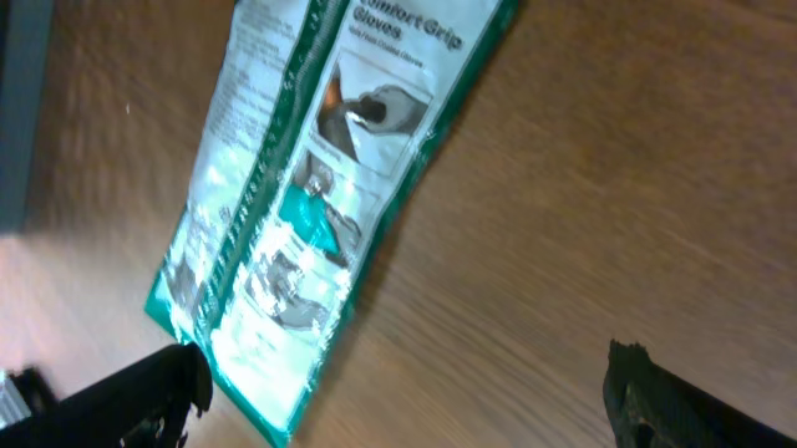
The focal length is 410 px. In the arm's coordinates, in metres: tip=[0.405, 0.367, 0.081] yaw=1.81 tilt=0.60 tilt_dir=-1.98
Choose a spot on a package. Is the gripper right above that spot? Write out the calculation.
Package: at (346, 76)
Where the gripper would land: (491, 292)
Error right in the image ~ -0.062 m
Error up in the image ~ 0.092 m
Image right, in the arm's axes = (cos(yaw), sin(yaw)) = (cos(1.81), sin(1.81)) = (-0.237, 0.972)
Image up, in the arm's axes = (-sin(yaw), cos(yaw)) = (-0.972, -0.237)
Move = error right * image right + error up * image up = -0.062 * (-0.237, 0.972) + 0.092 * (-0.972, -0.237) = (-0.075, -0.082) m
Goal = tip + move = (0.405, 0.367) + (-0.075, -0.082) = (0.330, 0.285) m
Distance to move = sqrt((-0.075)**2 + (-0.082)**2) = 0.111 m
Lined up (within 0.02 m)? 0.111 >= 0.02, so no
